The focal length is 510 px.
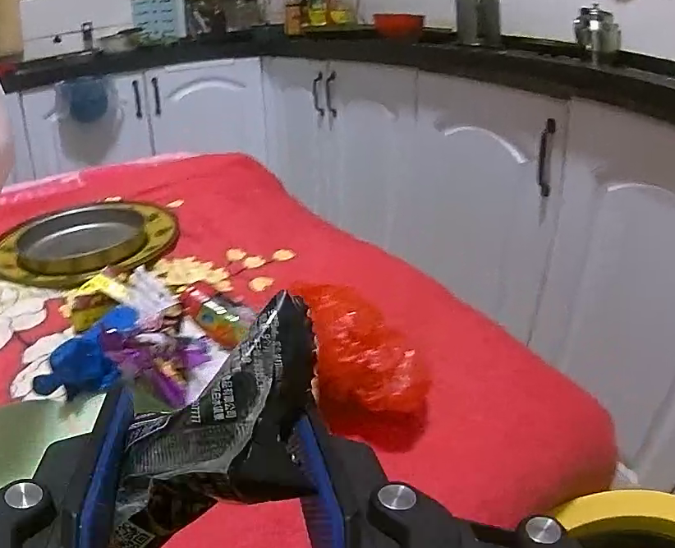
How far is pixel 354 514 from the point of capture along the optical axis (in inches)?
3.01

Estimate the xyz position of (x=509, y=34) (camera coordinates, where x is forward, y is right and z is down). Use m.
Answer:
(1.328, 0.551, -0.691)

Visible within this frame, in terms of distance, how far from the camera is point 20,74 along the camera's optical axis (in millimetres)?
1245

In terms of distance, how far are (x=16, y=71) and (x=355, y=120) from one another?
1.057 metres

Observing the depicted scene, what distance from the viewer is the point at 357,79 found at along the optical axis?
119.0cm

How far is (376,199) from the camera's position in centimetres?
125.2

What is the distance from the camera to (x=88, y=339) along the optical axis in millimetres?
223

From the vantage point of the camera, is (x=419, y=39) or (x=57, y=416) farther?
(x=419, y=39)

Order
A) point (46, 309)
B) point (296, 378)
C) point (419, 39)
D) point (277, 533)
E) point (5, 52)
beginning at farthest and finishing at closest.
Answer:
point (5, 52) > point (419, 39) > point (46, 309) > point (277, 533) > point (296, 378)

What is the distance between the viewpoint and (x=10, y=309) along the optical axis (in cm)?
33.3

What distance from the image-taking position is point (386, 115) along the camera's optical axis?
1129 millimetres

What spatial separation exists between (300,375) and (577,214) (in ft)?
2.472

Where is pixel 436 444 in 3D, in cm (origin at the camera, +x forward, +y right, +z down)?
(25.9, 5.7, 9.0)

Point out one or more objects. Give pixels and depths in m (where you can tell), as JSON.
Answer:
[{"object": "red plastic bag", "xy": [366, 361], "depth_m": 0.249}, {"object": "pale green sheet", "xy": [5, 452], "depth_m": 0.183}, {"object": "crumpled dark snack wrapper", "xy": [214, 435], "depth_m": 0.093}, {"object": "blue scrap", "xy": [91, 366], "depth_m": 0.226}, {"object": "round metal tray", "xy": [83, 242]}]

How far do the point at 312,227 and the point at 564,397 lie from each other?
29.2 centimetres

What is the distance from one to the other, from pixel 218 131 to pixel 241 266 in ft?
4.408

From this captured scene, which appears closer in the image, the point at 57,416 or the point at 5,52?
the point at 57,416

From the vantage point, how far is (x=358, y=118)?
123.9 centimetres
